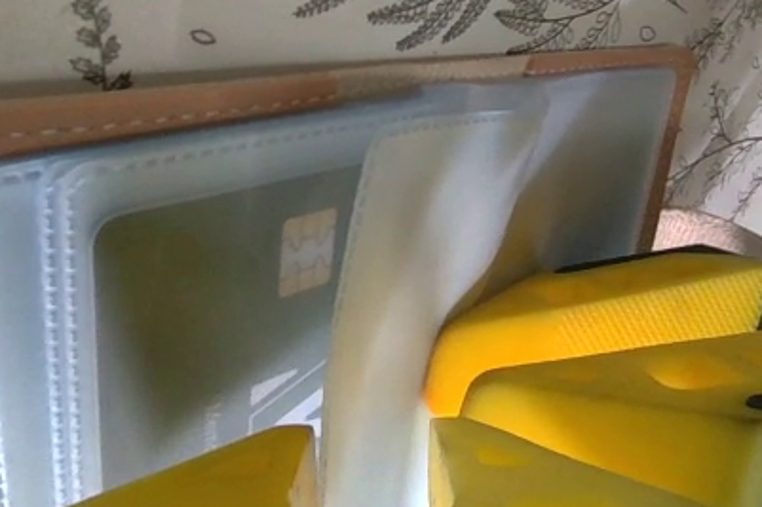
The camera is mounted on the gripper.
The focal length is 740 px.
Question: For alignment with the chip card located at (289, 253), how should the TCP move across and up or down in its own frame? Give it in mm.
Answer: Move 12mm left and 19mm up.

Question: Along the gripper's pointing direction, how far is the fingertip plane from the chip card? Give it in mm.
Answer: Approximately 19mm.

